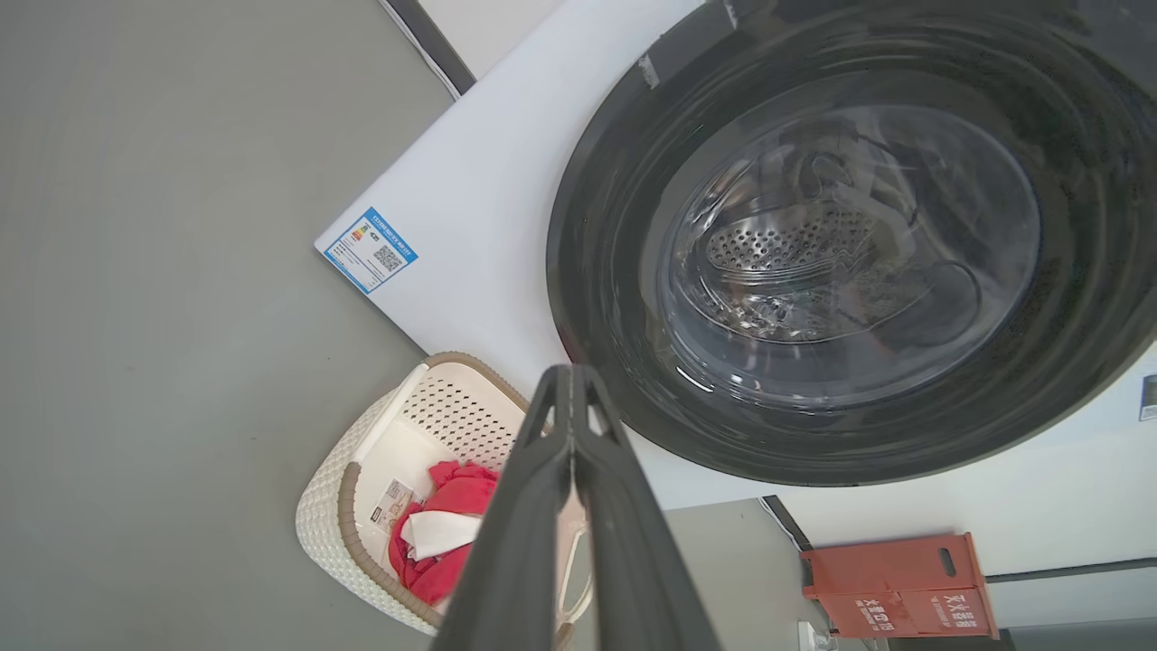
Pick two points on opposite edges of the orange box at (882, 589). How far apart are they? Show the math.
Physical size ≈ 45.4 cm
Edges: (804, 592), (985, 586)
Size in the image = √((985 − 804)² + (592 − 586)²) = 181 px
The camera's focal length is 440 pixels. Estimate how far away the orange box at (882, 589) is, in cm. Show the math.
Depth = focal length × physical size / size in the image = 440 × 45.4 / 181 = 110.4 cm
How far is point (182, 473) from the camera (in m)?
0.366
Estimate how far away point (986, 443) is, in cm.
39.3
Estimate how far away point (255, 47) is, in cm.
57.3
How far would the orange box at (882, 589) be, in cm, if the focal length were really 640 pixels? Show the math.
Depth = focal length × physical size / size in the image = 640 × 45.4 / 181 = 160.5 cm
